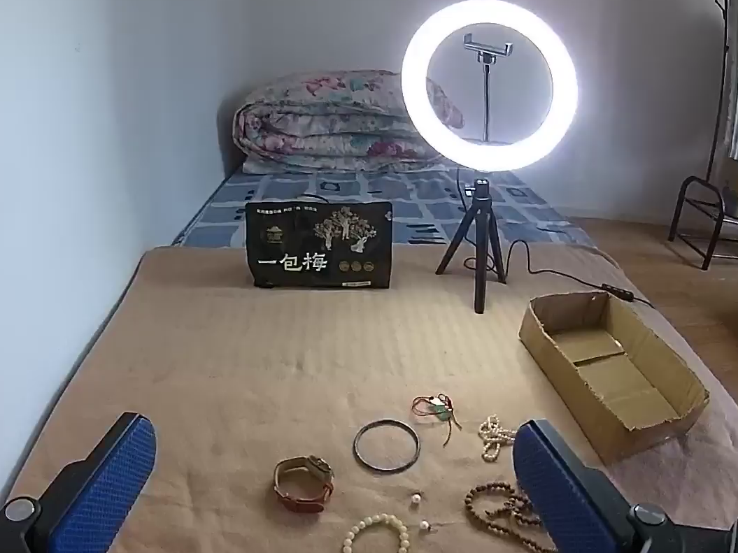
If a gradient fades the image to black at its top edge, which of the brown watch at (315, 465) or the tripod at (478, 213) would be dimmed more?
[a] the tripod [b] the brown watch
a

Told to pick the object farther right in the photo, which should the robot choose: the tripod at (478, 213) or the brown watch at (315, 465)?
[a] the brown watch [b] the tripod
b

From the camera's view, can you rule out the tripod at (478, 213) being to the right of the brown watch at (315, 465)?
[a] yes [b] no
b

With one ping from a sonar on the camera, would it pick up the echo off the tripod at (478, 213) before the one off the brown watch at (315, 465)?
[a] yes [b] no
b

